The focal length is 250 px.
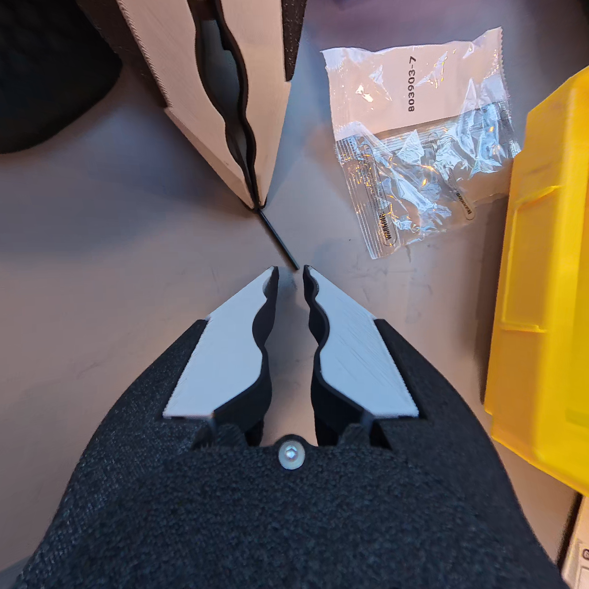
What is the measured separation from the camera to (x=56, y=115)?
0.149m

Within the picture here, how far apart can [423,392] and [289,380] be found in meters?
0.103

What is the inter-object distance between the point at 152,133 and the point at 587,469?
0.294 m

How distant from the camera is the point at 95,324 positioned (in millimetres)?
150

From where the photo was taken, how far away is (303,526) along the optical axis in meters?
0.042

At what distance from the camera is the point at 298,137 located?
17.1 centimetres

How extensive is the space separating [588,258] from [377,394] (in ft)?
0.759

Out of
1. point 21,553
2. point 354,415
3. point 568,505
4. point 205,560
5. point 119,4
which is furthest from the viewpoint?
point 568,505

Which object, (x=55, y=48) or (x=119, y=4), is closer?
(x=119, y=4)

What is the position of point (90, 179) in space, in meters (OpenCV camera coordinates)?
(-0.129, -0.073, 0.156)

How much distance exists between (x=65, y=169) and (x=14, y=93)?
4.1cm

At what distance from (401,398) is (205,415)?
5.2 cm

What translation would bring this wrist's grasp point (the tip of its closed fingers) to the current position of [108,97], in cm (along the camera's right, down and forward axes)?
(-12.1, -11.3, 0.7)

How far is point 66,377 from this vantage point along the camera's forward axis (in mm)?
146

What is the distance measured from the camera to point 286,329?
0.529ft

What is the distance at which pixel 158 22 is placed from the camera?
95 mm

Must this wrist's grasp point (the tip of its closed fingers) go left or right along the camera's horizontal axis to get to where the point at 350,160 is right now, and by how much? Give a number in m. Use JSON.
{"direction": "right", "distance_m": 0.038}

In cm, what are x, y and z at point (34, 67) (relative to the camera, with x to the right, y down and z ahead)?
(-14.8, -12.9, 14.0)

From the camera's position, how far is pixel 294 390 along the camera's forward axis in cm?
15.9

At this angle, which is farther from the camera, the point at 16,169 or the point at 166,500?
the point at 16,169

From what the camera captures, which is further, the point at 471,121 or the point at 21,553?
the point at 471,121

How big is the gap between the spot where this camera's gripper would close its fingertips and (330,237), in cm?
3.8

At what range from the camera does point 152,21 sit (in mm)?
94

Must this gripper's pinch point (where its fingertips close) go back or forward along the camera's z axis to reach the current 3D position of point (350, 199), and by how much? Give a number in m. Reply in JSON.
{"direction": "forward", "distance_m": 0.019}

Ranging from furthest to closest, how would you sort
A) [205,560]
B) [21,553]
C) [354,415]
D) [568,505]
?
[568,505] > [21,553] > [354,415] > [205,560]

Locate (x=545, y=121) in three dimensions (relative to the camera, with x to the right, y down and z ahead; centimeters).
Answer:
(14.8, -10.2, 14.6)

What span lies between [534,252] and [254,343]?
15.9cm
